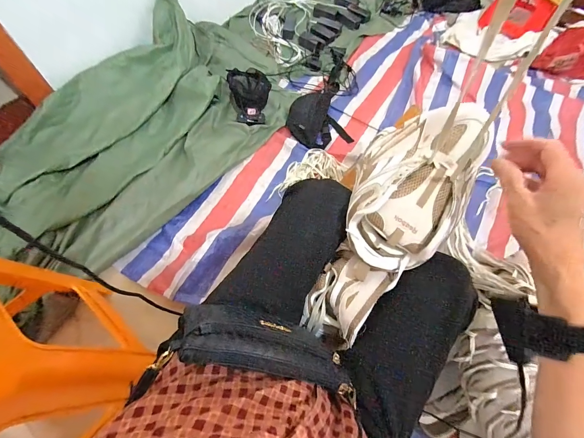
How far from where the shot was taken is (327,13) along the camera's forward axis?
1427mm

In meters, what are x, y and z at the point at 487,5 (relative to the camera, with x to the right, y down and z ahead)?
(1.041, -1.137, 1.507)

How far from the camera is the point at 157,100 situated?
1052 millimetres

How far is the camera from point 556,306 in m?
0.252

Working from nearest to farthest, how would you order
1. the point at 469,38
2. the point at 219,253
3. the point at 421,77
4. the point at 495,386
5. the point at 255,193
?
1. the point at 495,386
2. the point at 219,253
3. the point at 255,193
4. the point at 421,77
5. the point at 469,38

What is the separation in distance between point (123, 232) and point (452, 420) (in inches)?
38.85

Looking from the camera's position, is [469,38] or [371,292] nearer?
[371,292]

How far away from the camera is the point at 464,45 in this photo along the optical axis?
1394mm

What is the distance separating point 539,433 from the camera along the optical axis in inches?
9.80

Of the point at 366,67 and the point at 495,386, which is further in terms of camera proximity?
the point at 366,67

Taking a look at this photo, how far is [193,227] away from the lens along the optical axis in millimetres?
927

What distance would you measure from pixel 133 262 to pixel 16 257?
27.2 centimetres

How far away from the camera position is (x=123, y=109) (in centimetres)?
101.8

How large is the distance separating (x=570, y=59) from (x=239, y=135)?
1.527m

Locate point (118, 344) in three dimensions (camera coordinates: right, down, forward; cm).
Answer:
(-39.5, 28.7, 64.3)

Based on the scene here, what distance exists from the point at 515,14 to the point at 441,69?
48.2cm

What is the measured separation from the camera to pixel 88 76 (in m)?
1.022

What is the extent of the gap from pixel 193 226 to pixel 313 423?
29.29 inches

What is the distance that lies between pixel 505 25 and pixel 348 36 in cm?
75.4

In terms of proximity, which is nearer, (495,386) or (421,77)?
(495,386)

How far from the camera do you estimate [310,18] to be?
54.99 inches

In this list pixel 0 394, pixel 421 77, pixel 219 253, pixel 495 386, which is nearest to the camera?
pixel 0 394

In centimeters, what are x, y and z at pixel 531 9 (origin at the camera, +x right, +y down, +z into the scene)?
(112.4, -98.6, 132.9)
